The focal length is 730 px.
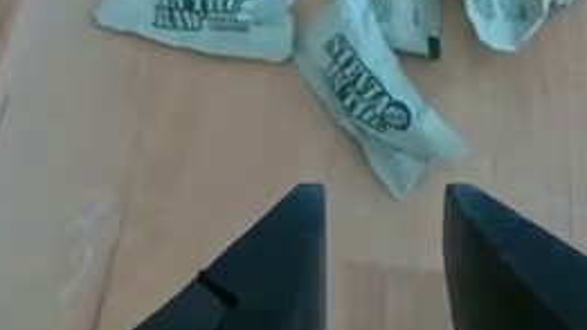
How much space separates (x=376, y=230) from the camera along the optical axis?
0.187 metres

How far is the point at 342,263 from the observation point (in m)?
0.184

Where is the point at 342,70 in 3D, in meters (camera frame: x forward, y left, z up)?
(0.190, -0.013, 0.025)

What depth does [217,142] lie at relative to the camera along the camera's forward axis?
197mm

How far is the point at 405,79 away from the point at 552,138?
0.141 feet

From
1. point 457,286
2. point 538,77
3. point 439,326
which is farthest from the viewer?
point 538,77

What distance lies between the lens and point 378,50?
0.188 meters

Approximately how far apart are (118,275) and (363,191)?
6.5cm

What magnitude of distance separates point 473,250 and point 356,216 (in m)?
0.096

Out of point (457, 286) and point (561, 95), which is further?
point (561, 95)

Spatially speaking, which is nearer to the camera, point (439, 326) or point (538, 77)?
point (439, 326)

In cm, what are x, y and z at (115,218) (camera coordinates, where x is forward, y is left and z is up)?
(19.2, 4.5, -1.3)

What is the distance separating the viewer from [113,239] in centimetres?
19.0

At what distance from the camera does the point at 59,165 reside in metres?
0.198

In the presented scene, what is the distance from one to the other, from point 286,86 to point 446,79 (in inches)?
1.74

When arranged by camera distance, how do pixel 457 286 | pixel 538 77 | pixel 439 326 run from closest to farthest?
pixel 457 286, pixel 439 326, pixel 538 77

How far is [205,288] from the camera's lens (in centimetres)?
7.3

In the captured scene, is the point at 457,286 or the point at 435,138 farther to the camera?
the point at 435,138

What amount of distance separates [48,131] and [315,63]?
74 mm

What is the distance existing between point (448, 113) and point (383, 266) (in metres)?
0.045

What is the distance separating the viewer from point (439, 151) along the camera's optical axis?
0.597 ft

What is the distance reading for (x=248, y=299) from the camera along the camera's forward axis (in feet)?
0.233

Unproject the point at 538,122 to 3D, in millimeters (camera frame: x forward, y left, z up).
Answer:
(194, -66, 12)
